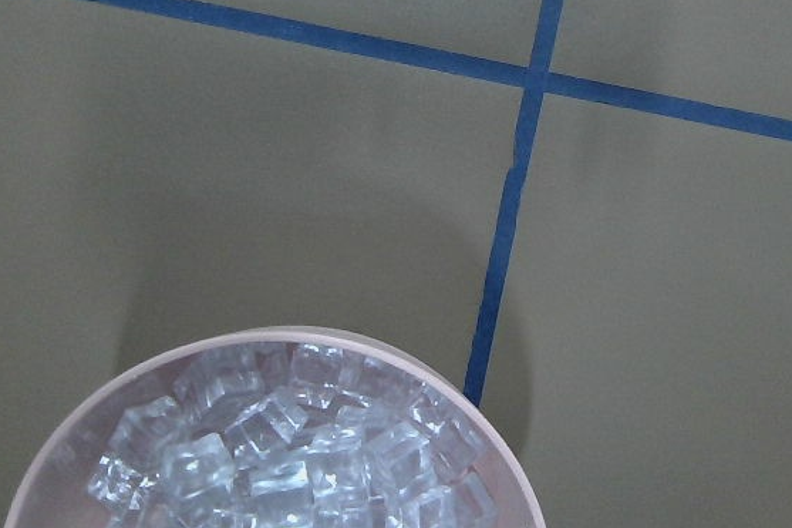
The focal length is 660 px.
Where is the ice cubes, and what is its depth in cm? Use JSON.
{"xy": [293, 467], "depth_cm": 26.4}
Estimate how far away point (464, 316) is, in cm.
33.4
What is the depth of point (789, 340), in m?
0.341
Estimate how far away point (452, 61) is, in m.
0.322
